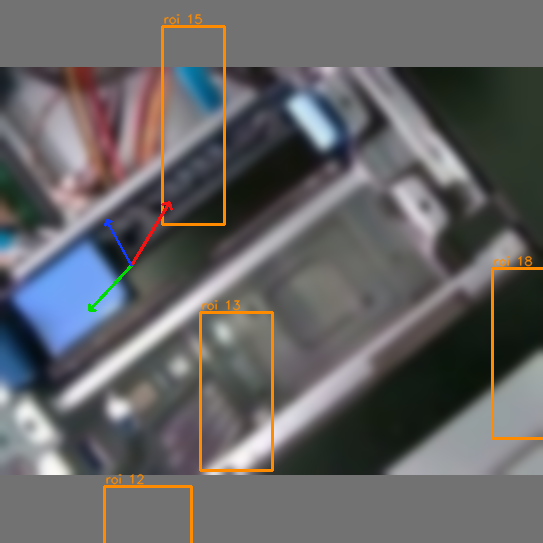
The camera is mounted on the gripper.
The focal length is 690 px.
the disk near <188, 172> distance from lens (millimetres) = 202
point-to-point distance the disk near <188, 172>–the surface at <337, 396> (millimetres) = 76
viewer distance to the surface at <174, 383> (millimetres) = 293
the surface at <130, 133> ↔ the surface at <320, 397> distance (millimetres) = 194
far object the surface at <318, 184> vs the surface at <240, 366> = surface at <240, 366>
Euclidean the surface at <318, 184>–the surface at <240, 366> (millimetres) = 175
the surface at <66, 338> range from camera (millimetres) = 199
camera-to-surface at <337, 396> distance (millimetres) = 182
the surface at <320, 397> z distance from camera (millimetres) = 183
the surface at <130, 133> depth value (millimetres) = 331
